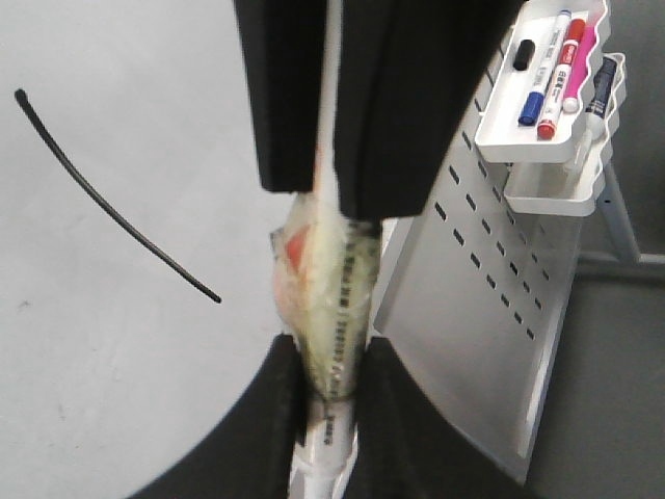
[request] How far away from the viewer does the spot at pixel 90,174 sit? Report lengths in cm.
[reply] About 21.7 centimeters.
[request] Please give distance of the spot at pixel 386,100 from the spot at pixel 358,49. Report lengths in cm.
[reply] Roughly 0.9 centimeters in a straight line.
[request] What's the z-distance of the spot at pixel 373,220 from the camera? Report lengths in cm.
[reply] I'd say 9.8 centimeters.
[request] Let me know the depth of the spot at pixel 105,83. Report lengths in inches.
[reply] Maybe 8.7 inches.
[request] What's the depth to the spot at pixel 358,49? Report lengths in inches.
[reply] Estimated at 3.1 inches.
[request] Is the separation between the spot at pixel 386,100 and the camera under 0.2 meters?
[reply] Yes.
